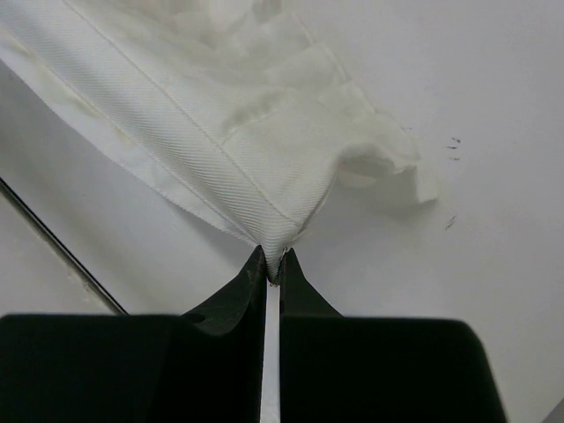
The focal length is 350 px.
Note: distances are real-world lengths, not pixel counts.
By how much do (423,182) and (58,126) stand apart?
417mm

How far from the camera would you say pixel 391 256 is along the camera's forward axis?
0.39m

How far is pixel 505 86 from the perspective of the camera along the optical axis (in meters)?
0.40

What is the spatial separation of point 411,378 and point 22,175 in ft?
1.54

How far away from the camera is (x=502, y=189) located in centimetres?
39.7

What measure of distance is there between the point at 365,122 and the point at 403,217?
114 mm

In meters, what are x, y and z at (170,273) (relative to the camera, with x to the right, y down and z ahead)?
(-0.132, 0.071, 0.381)

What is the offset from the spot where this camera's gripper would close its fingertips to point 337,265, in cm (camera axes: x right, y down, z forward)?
(5.9, 4.4, 23.7)

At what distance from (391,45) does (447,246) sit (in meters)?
0.24

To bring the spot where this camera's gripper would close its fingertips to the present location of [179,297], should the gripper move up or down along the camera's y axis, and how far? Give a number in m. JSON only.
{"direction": "down", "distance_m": 0.078}

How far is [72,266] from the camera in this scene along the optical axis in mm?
373

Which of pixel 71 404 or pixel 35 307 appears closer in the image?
pixel 71 404

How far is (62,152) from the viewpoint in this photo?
0.38 m

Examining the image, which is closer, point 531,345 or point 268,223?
point 268,223

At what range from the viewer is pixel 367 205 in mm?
391

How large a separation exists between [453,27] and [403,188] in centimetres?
20.1

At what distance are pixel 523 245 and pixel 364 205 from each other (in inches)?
7.49

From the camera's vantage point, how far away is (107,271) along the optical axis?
0.38m

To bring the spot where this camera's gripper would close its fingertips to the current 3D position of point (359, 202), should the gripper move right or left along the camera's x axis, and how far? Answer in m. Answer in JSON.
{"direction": "right", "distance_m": 0.084}

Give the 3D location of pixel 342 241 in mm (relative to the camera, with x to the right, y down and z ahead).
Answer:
(59, 37, 388)

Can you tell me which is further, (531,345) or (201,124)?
(531,345)

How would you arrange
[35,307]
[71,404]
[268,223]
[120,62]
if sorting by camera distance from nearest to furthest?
[71,404] < [268,223] < [120,62] < [35,307]

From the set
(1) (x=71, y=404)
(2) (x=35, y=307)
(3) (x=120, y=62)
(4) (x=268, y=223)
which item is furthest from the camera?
(2) (x=35, y=307)

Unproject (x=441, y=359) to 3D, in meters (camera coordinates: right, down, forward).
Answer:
(0.014, 0.014, 0.031)

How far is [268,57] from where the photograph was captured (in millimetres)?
382

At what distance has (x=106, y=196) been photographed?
0.38m

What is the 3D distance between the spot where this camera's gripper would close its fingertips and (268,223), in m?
0.02
